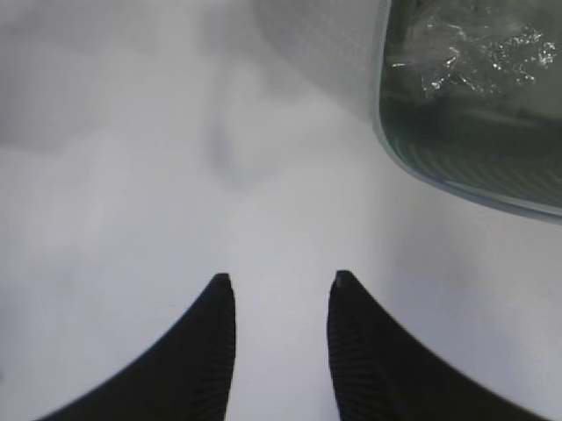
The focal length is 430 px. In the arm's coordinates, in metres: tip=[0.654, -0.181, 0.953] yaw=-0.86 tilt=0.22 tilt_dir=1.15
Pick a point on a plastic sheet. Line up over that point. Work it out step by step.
Plastic sheet: at (474, 53)
Going straight down, the gripper lands at: (297, 178)
Gap right in the image: about 0.092 m
Gap up in the image: about 0.073 m
Image right, in the arm's axes = (cos(yaw), sin(yaw)) = (cos(-0.86), sin(-0.86)) = (0.652, -0.758)
Image up, in the arm's axes = (-sin(yaw), cos(yaw)) = (0.758, 0.652)
Move = gap right * image right + gap up * image up = 0.092 * (0.652, -0.758) + 0.073 * (0.758, 0.652) = (0.115, -0.022) m
Goal = tip + move = (0.654, -0.181) + (0.115, -0.022) = (0.769, -0.203) m
Distance to move = sqrt(0.115^2 + (-0.022)^2) = 0.117 m
Lined up already (within 0.02 m)? 0.117 >= 0.02, so no
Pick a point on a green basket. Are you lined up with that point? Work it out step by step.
Green basket: at (457, 158)
Going straight down, the gripper lands at: (297, 178)
Gap right in the image: about 0.093 m
Gap up in the image: about 0.016 m
Image right, in the arm's axes = (cos(yaw), sin(yaw)) = (cos(-0.86), sin(-0.86)) = (0.652, -0.758)
Image up, in the arm's axes = (-sin(yaw), cos(yaw)) = (0.758, 0.652)
Move = gap right * image right + gap up * image up = 0.093 * (0.652, -0.758) + 0.016 * (0.758, 0.652) = (0.073, -0.060) m
Goal = tip + move = (0.654, -0.181) + (0.073, -0.060) = (0.727, -0.241) m
Distance to move = sqrt(0.073^2 + (-0.060)^2) = 0.094 m
Lined up (within 0.02 m)? 0.094 >= 0.02, so no
